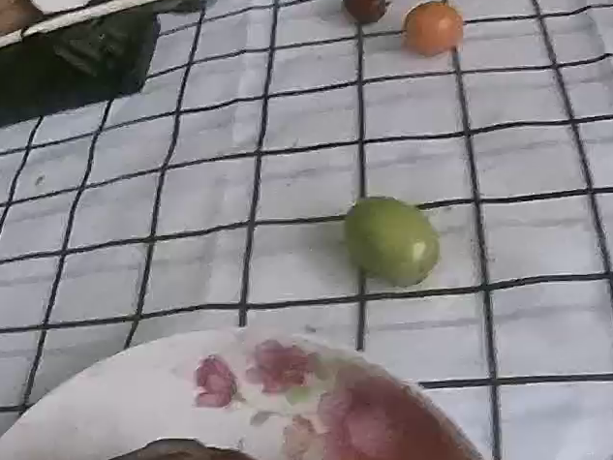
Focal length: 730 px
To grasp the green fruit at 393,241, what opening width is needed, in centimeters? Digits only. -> 3.6
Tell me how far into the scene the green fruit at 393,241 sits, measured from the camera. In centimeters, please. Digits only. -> 24.8
